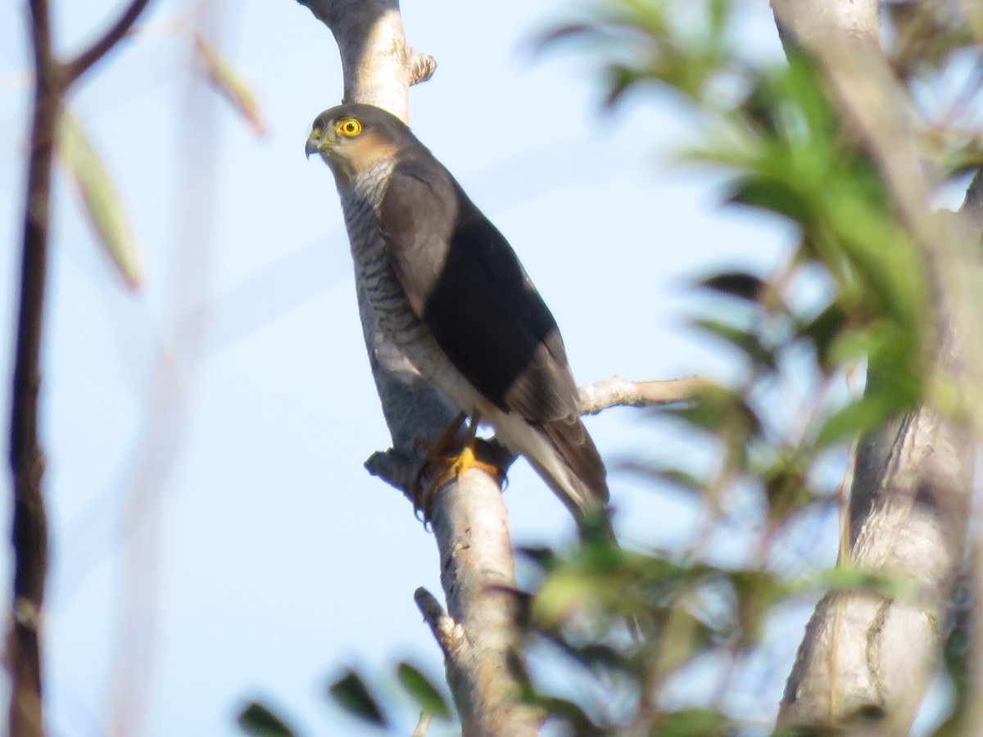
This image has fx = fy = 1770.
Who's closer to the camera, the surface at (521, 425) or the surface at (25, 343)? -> the surface at (25, 343)
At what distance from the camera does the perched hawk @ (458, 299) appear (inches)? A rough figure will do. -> 40 inches
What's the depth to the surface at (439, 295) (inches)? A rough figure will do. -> 39 inches
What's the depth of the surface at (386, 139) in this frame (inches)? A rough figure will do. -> 43 inches
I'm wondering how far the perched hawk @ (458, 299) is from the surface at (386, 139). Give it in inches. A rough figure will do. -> 5 inches
